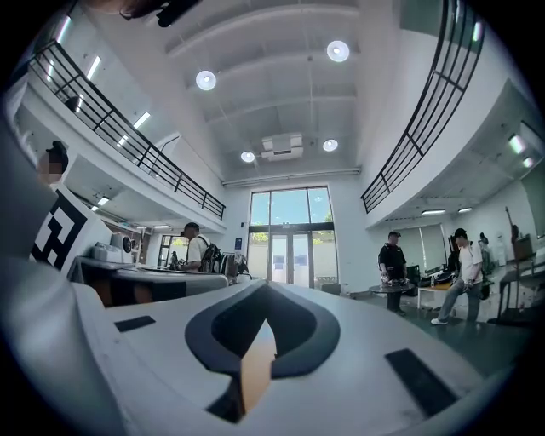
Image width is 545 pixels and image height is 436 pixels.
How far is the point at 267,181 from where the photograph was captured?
17.773 feet

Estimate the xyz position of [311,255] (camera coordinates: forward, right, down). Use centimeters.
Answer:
(430.5, 148.1, 139.9)

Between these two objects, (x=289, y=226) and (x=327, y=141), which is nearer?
(x=327, y=141)

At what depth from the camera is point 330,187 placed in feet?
15.34

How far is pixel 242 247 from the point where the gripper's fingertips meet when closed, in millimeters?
4838

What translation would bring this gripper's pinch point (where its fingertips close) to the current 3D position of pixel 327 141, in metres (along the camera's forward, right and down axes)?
(3.363, 1.820, -2.391)

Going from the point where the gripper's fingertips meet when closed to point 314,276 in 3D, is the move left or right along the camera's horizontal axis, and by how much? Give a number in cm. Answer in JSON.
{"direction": "right", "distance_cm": 156.5}

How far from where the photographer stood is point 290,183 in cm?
522.0

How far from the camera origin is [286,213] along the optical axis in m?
5.03

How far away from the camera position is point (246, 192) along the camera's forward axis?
18.180 feet

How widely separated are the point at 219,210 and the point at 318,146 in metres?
4.85

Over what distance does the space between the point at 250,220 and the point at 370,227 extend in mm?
4474

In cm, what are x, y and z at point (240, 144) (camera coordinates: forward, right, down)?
(462.2, -114.3, -286.4)

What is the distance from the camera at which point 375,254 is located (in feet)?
11.40

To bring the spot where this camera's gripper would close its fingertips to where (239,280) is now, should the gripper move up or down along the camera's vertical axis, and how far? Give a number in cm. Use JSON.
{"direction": "down", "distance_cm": 190.7}

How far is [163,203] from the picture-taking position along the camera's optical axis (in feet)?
8.46

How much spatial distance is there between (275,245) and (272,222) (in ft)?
3.00

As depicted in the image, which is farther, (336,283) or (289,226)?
(289,226)

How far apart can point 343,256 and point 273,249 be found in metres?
2.48

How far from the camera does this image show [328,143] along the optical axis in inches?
137.75

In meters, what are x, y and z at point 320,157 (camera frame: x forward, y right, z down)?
(5.014, 2.206, -2.563)

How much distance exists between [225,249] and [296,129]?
5.24m

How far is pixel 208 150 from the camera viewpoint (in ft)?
14.39

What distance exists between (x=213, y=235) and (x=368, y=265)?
5.94 meters
